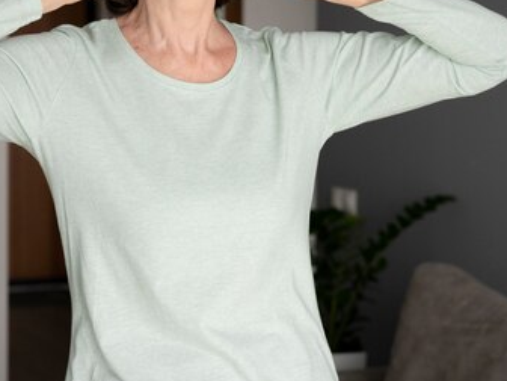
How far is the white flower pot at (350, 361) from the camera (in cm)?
373.6
